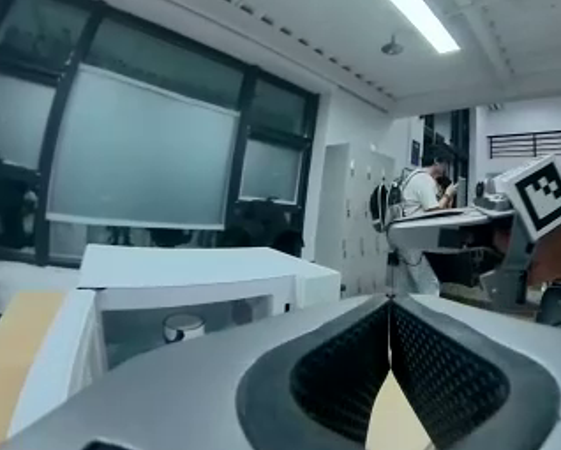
> Which one's nearer, the spot at (246, 60) or the spot at (290, 2)?
spot at (290, 2)
> Which one's nearer, the spot at (269, 34) or the spot at (283, 205)?
spot at (269, 34)
> What's the camera depth reading for the spot at (270, 37) (centimeters)?
245
